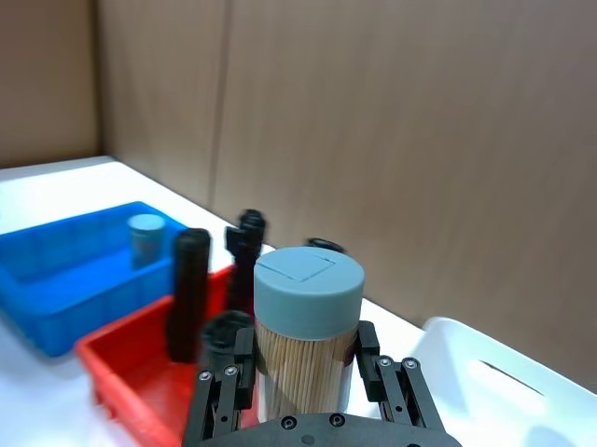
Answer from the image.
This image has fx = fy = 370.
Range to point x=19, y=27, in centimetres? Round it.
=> 70
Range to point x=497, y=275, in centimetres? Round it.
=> 49
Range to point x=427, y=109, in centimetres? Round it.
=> 48
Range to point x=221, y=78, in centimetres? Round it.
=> 66
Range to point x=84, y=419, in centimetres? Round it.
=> 35
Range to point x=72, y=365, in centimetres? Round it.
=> 40
